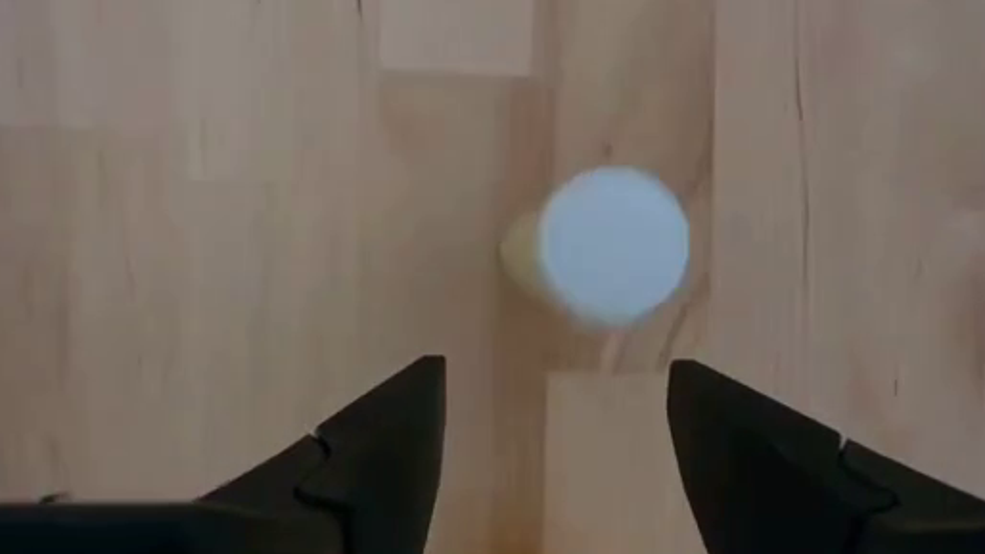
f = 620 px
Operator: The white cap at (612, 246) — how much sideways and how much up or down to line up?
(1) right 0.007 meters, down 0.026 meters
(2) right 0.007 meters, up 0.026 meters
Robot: (2)
